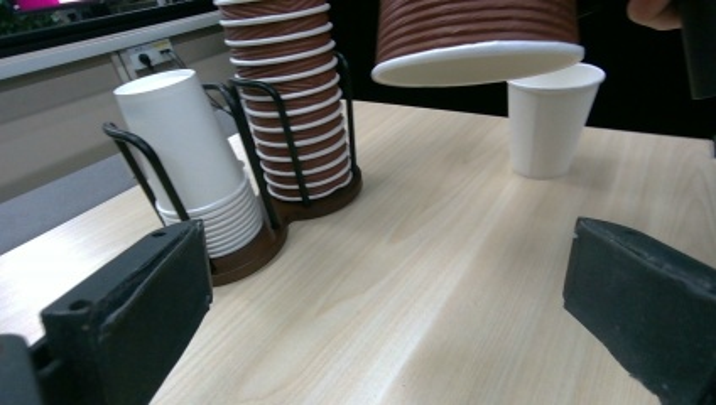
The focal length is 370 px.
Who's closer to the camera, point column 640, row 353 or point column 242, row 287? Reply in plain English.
Out of point column 640, row 353 and point column 242, row 287, closest to the camera is point column 640, row 353.
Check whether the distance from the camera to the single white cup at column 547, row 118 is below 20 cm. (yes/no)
no
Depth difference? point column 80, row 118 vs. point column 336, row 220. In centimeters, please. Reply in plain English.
Along the viewing axis, point column 80, row 118 lies beyond point column 336, row 220 by 99.7 cm.
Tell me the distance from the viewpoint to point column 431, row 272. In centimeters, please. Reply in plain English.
From the look of it, point column 431, row 272 is 26.9 cm from the camera.
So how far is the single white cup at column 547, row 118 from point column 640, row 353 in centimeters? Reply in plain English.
Going straight from the single white cup at column 547, row 118 to point column 640, row 353 covers 28.8 cm.
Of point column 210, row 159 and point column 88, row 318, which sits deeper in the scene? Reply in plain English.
Between point column 210, row 159 and point column 88, row 318, the greater distance from the camera belongs to point column 210, row 159.
